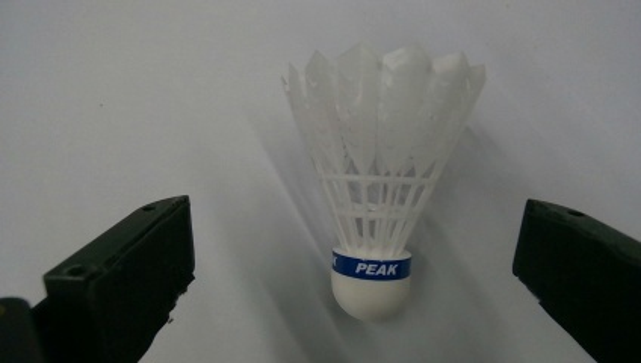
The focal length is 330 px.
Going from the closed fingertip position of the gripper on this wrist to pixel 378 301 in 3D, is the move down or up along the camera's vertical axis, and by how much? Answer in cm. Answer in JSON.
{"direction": "down", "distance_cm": 3.0}

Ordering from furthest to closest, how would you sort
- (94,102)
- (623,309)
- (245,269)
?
(94,102)
(245,269)
(623,309)

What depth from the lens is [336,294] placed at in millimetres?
106

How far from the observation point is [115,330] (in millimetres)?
58

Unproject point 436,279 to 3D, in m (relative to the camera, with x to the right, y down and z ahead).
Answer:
(0.043, 0.036, 0.120)

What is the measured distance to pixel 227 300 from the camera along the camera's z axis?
4.93 inches

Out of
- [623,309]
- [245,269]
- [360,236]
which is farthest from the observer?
[245,269]

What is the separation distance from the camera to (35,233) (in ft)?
0.46

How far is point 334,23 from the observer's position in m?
0.15

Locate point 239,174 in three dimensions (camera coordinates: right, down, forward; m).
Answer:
(-0.034, -0.003, 0.138)

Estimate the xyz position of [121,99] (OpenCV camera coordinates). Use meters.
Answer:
(-0.093, -0.038, 0.153)

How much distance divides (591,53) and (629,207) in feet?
0.22

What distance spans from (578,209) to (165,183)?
0.536 ft

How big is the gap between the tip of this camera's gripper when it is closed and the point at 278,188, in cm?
3.4

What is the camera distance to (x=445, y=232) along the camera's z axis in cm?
12.4

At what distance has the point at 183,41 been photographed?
15.8 cm

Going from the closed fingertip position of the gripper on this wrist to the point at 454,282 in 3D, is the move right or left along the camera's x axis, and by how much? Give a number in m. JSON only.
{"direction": "right", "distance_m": 0.040}

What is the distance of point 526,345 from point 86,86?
213 mm

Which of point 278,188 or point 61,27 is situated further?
point 61,27

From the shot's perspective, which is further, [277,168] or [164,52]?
[164,52]

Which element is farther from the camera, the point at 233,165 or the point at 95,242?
the point at 233,165

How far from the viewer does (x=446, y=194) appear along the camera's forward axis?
0.419 feet

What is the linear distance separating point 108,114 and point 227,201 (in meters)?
0.07

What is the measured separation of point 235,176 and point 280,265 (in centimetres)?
4.2

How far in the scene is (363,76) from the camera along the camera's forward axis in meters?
0.09

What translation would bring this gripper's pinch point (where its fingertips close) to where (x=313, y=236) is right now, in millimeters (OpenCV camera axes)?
(-11, 15, 16)

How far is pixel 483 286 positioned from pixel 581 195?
52mm
